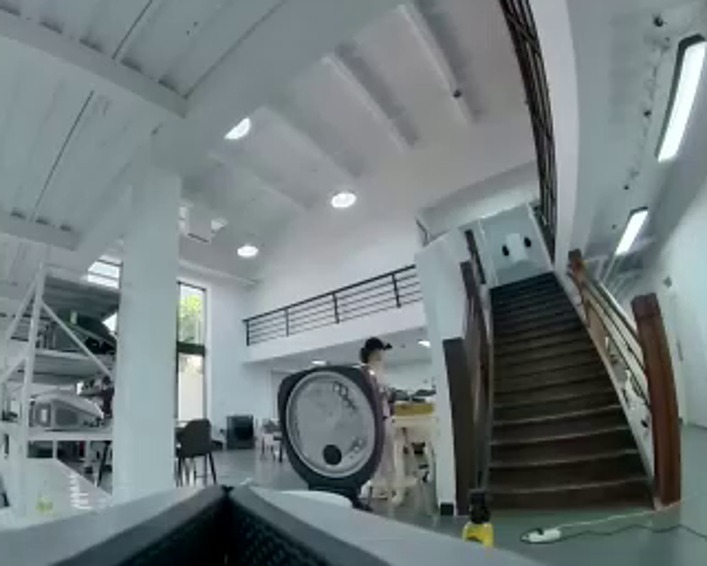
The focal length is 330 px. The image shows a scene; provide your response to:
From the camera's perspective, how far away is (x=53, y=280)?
125.7 cm

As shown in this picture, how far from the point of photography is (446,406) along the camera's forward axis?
250.0cm

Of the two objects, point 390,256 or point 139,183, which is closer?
point 139,183

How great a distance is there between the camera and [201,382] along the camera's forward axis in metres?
7.21

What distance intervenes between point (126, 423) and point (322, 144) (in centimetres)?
667.8

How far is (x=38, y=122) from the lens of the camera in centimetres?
134.6

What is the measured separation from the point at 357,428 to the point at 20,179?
112.90 inches

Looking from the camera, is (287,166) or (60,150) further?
(287,166)

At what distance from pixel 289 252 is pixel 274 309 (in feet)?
5.11

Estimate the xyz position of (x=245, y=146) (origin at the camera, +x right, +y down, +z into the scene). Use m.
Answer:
(-1.941, -2.714, 6.078)

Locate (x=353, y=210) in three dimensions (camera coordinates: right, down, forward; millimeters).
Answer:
(37, -1733, 8166)

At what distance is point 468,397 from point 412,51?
5.59m

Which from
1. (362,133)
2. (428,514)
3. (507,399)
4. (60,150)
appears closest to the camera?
(60,150)

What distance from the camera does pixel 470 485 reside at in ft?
7.39

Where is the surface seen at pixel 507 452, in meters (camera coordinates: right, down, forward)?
(1.355, 1.334, 2.644)

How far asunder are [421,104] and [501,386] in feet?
17.88

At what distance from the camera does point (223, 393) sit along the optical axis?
7.30 metres

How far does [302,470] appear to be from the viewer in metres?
0.69

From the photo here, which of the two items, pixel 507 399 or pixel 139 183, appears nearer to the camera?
pixel 139 183

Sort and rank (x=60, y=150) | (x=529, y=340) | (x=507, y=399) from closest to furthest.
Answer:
(x=60, y=150) → (x=507, y=399) → (x=529, y=340)

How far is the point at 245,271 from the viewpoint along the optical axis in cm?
853.5

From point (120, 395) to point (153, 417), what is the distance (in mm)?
207

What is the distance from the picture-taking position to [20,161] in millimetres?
1510
